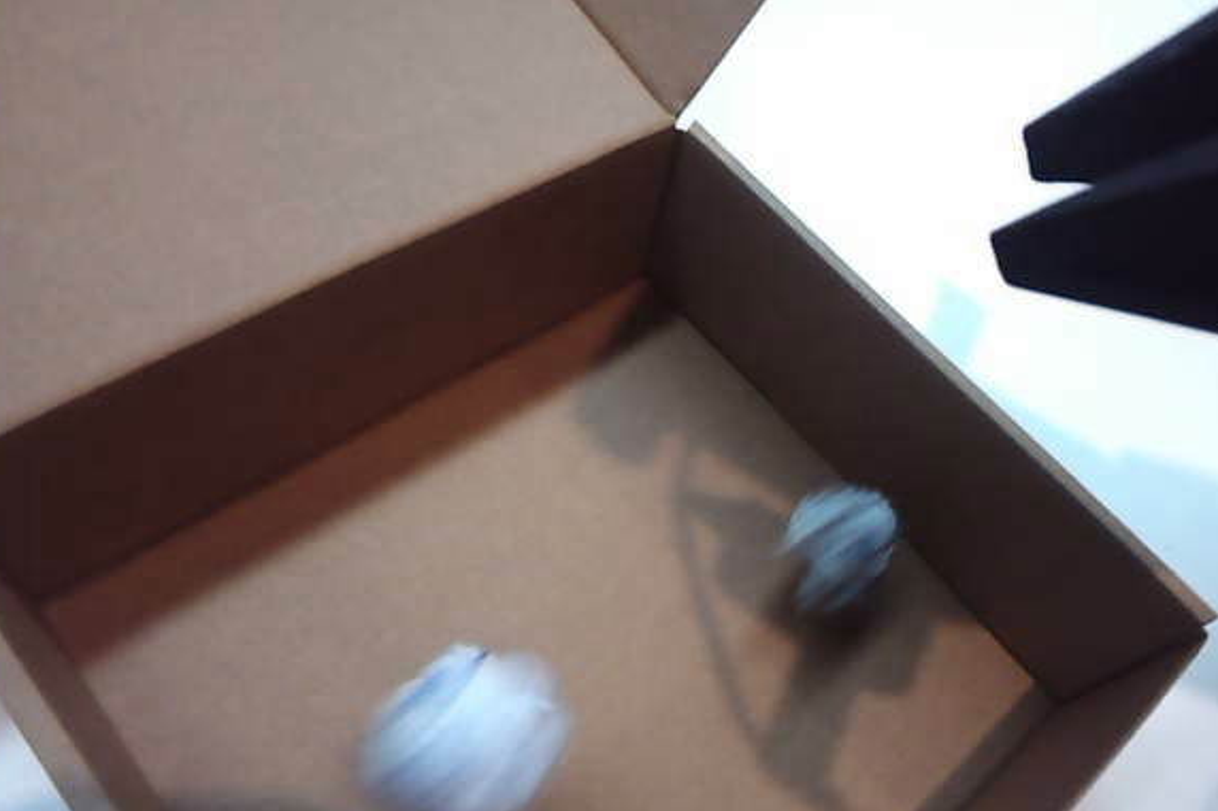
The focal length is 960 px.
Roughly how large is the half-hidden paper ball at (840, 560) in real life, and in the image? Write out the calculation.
Physical span: about 3.6 cm
Endpoints: (840, 486), (840, 609)
Apparent span = 609 - 486 = 123 px
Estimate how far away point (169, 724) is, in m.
0.23
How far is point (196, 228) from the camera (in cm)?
22.3
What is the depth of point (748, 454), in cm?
29.8
